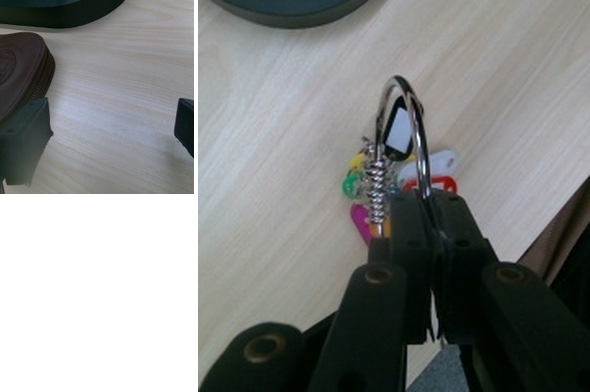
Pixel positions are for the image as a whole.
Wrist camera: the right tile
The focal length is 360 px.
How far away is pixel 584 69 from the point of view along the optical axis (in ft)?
0.825

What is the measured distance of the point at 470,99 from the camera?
0.798ft

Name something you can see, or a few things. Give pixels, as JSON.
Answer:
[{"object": "big metal key ring", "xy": [401, 133]}]

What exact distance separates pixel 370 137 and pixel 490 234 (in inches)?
4.52

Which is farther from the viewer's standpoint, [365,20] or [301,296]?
[301,296]

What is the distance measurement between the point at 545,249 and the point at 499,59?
0.677 ft

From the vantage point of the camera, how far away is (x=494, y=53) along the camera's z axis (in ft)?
0.787

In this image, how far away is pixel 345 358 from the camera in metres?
0.051

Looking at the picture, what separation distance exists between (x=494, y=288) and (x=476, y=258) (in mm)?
12

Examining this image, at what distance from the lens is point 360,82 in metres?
0.230

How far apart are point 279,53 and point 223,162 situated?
0.255 ft

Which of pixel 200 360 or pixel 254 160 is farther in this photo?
pixel 200 360

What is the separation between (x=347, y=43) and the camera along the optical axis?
22.4cm

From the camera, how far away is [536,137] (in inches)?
10.09

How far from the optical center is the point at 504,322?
0.198ft

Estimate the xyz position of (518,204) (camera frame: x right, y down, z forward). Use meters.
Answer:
(0.093, 0.007, 0.264)

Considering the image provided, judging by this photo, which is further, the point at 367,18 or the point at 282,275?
the point at 282,275

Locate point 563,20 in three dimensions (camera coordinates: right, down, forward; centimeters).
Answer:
(11.6, -12.0, 24.2)
